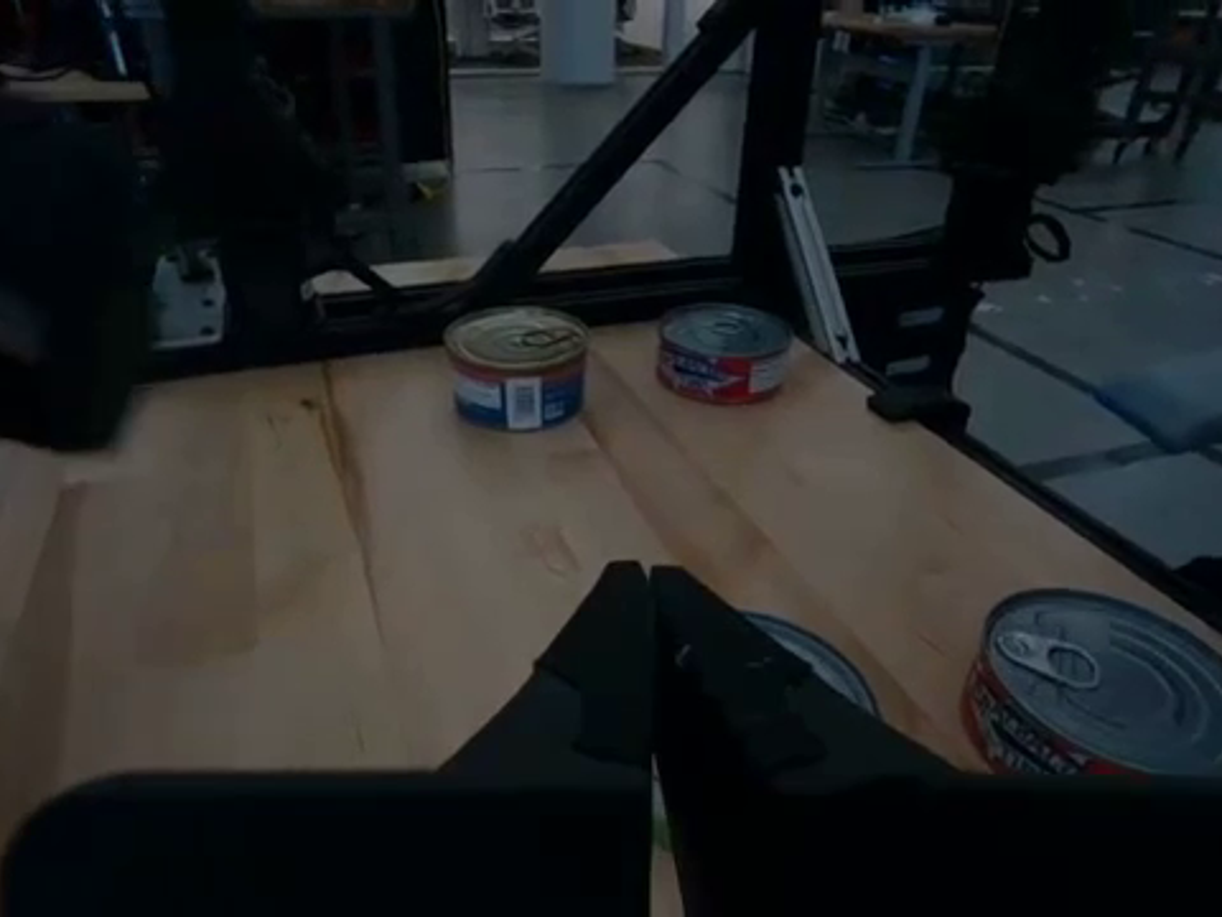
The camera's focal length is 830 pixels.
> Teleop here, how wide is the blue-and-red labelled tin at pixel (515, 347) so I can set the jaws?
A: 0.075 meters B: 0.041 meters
A
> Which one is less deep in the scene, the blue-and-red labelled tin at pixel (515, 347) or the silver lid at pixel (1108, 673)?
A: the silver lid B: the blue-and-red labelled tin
A
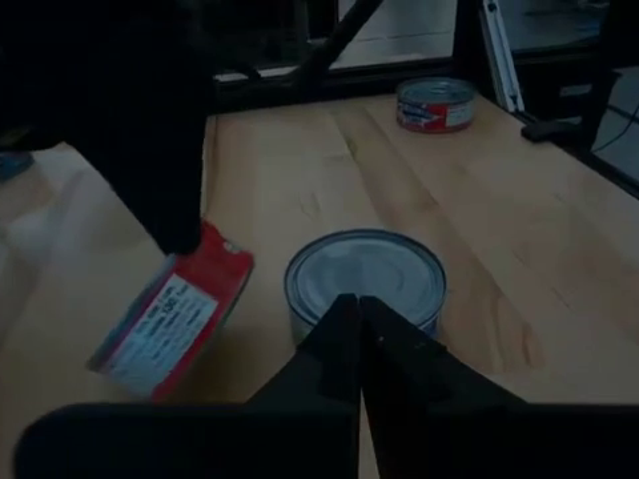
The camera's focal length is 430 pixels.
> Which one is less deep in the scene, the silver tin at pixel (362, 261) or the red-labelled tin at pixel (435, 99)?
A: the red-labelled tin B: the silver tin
B
